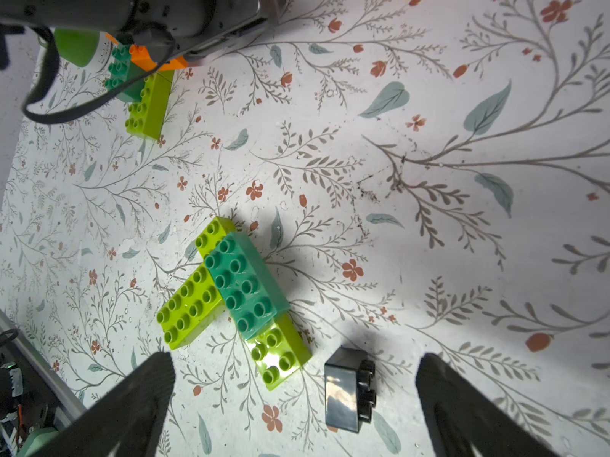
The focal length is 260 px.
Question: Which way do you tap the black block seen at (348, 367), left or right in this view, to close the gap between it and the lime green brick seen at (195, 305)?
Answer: left

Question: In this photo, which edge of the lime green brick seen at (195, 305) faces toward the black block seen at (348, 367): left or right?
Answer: right

